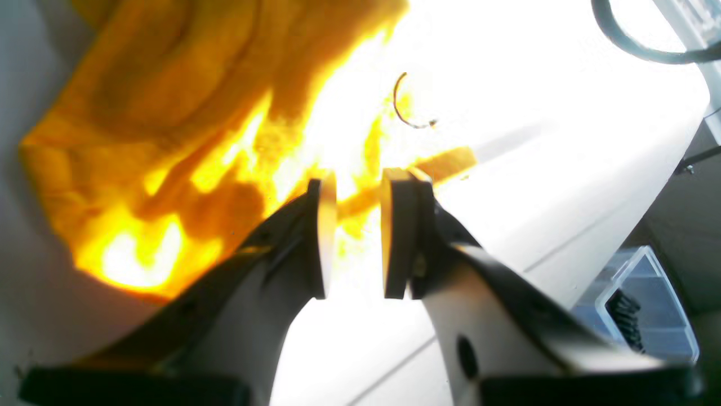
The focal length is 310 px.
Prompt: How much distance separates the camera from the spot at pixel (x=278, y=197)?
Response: It's about 7.7 in away.

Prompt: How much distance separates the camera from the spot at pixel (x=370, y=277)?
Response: It's about 8.3 in away.

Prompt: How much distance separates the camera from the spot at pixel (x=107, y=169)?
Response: It's about 6.2 in away.

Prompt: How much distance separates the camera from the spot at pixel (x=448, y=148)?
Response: It's about 10.3 in away.

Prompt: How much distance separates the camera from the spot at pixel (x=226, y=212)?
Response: It's about 7.2 in away.

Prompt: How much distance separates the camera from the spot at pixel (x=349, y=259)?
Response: It's about 8.3 in away.

